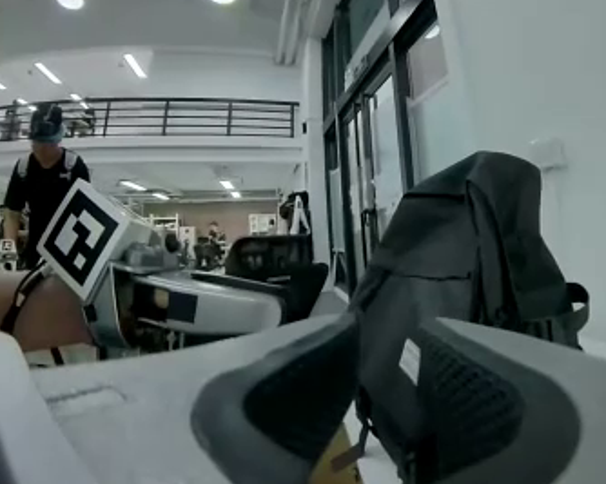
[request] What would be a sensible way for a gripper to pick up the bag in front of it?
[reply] Grasp it firmly by a strap or handle loop and lift slowly, since the fabric can sag and the contents can shift.
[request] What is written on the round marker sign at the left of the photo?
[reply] The sign is square, with a black-and-white pattern
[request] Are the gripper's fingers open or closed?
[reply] Open, with a gap between them
[request] What distance separates the spot at pixel (287, 2) from the camera in centimetres? Round it. Tell me briefly.
[reply] Depth: 359 cm.
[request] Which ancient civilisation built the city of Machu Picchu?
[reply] The Inca
